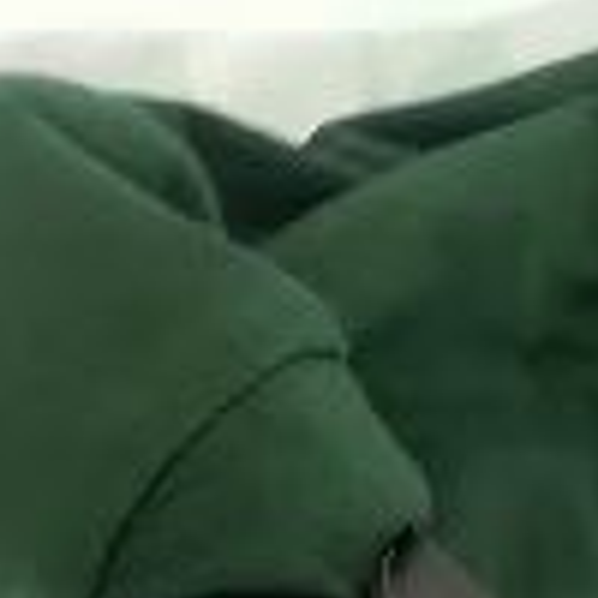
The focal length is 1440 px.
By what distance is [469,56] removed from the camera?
1.108 feet

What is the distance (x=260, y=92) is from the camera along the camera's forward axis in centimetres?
31.8

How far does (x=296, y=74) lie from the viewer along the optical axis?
1.050 ft

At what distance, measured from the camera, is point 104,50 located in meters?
0.300

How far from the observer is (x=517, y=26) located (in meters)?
0.341

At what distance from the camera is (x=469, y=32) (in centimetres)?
33.6

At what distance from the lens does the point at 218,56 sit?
311mm

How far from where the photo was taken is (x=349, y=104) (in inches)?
12.91

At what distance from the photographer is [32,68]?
0.968 ft
